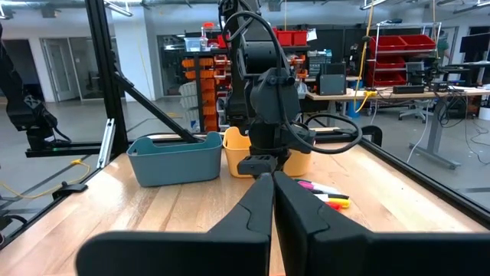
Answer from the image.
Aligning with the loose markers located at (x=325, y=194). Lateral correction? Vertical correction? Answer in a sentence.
Shift 139 mm to the right and 206 mm down.
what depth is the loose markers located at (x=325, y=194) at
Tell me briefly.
467 mm from the camera.
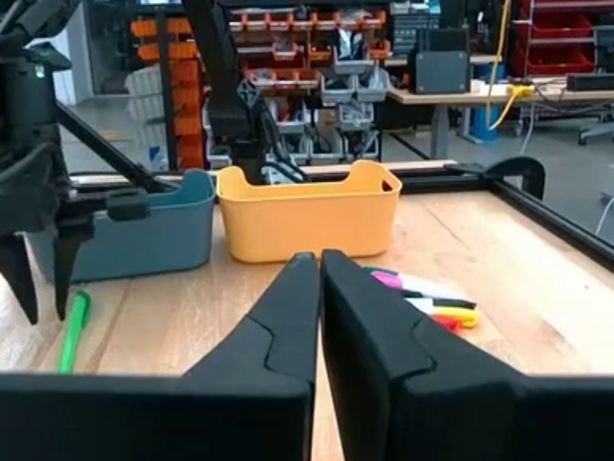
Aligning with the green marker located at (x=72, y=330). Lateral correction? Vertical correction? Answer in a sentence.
Shift 178 mm to the left and 220 mm down.
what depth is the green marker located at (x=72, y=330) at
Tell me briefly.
443 mm from the camera.
